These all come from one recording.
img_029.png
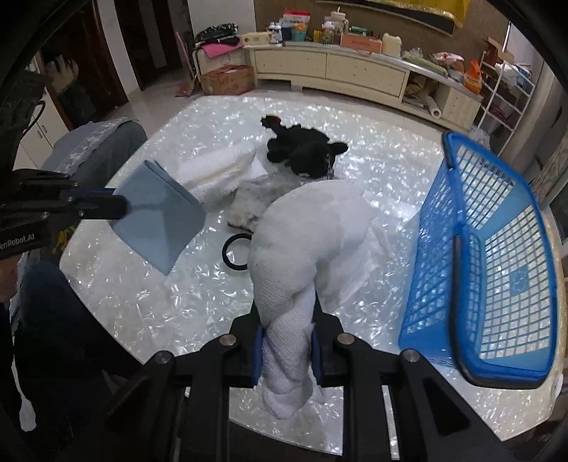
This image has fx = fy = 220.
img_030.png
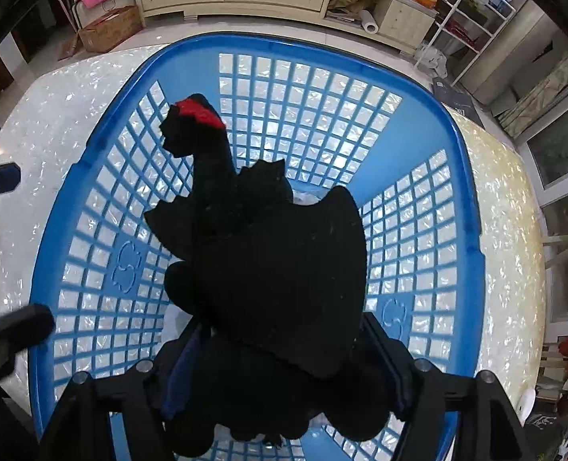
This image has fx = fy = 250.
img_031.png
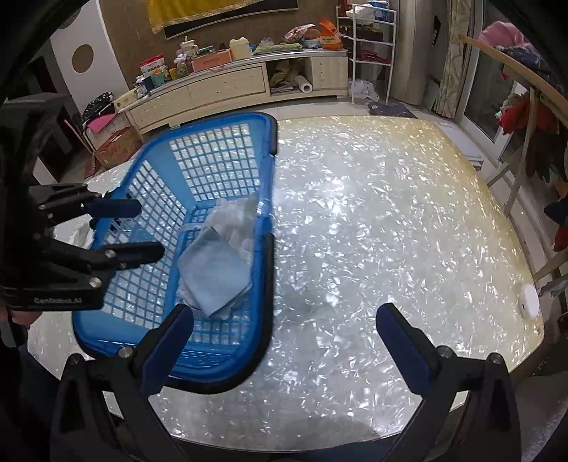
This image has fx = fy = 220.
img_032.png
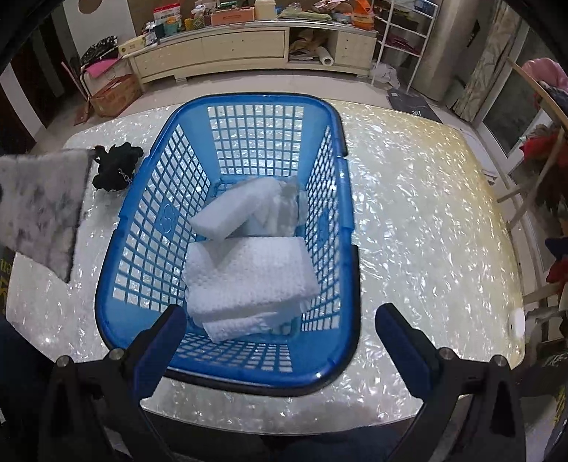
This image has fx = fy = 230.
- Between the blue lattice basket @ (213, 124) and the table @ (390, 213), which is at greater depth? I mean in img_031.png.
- I think the table.
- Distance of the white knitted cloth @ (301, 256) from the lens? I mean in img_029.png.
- It's 8.6 centimetres away.
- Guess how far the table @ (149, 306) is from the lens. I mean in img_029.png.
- I'd say 22.7 centimetres.
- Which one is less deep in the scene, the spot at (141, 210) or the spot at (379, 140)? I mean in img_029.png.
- Closer: the spot at (141, 210)
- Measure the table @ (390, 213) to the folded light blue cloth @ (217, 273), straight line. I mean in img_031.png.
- That's roughly 25.1 centimetres.
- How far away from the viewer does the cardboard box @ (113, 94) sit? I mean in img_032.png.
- I'd estimate 101.9 centimetres.
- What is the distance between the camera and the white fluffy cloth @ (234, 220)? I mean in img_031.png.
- Estimated at 27.6 centimetres.
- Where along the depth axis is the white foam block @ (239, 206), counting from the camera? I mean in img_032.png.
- Somewhere near 22.1 centimetres.
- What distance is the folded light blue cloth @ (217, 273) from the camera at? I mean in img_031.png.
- Its depth is about 24.1 centimetres.
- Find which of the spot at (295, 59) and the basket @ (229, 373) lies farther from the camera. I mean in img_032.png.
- That's the spot at (295, 59).
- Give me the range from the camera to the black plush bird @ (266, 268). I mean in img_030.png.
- Roughly 7.4 centimetres.
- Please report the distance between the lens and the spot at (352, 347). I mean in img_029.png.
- 7.0 centimetres from the camera.
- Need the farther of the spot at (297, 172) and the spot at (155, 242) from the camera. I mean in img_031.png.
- Looks like the spot at (297, 172).
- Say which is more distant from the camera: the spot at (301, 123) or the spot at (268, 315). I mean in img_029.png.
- The spot at (301, 123) is further.
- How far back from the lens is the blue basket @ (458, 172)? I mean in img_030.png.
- It's roughly 10.2 centimetres from the lens.
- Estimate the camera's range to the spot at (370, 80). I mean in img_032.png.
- 132.0 centimetres, roughly.
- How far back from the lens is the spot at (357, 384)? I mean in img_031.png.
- I'd estimate 18.3 centimetres.
